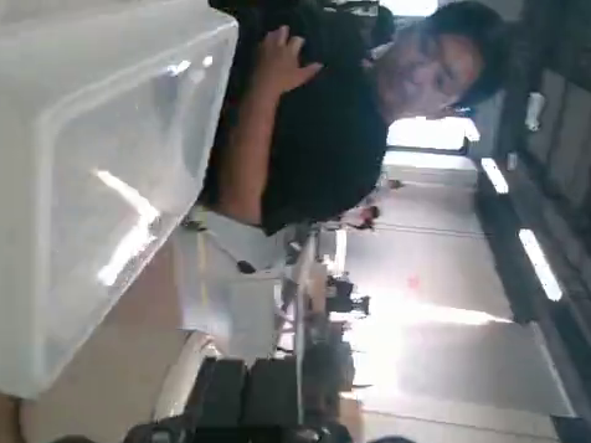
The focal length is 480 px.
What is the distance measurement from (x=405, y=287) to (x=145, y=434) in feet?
18.767

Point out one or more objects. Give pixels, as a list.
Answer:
- lid [66,176]

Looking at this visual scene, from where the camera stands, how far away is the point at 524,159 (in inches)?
230.51

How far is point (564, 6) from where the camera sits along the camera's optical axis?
5.218 meters

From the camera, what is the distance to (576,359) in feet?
14.880

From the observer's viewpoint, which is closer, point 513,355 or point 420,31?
point 420,31

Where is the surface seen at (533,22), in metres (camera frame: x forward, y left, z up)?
(5.449, -2.649, 2.218)

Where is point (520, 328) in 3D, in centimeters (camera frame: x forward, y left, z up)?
(517.3, -240.9, -114.6)

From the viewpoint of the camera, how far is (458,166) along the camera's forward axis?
664.7 centimetres

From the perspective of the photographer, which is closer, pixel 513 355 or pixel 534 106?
pixel 513 355

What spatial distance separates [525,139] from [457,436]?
11.895 ft

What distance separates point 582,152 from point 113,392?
5.320 meters

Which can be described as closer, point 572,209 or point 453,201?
point 572,209

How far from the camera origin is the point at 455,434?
4.316 metres

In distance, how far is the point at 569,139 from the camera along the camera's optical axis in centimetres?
498.2

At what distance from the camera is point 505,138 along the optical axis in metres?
6.128

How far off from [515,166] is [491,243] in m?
0.995

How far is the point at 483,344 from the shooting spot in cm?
503.2
